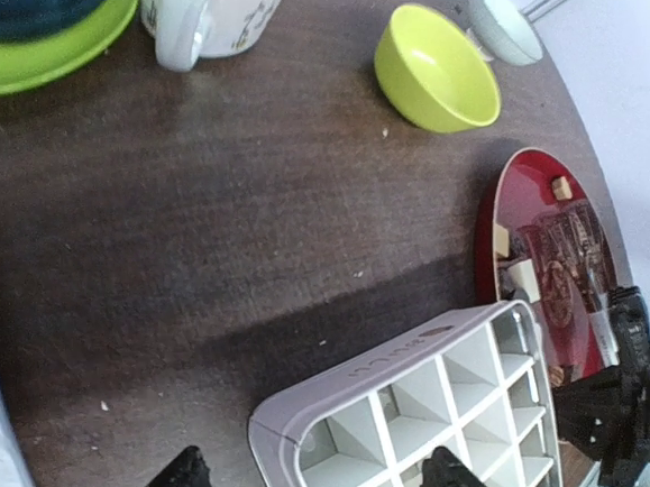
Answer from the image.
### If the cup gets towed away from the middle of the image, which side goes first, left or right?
Left

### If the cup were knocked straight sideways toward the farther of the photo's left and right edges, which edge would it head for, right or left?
Right

